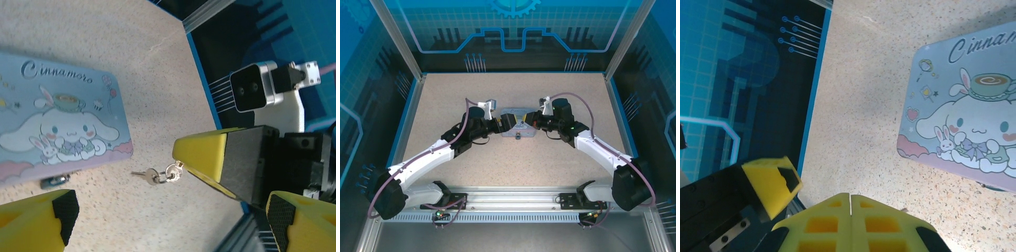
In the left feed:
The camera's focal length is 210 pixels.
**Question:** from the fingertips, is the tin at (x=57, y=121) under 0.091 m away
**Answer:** no

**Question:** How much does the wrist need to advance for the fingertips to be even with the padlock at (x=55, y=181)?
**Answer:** Only counting the approach direction, the padlock at (x=55, y=181) is forward of the fingertip plane by 11.1 cm.

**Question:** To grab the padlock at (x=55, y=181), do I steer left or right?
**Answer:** Relative to my fingers, the padlock at (x=55, y=181) is on my left.

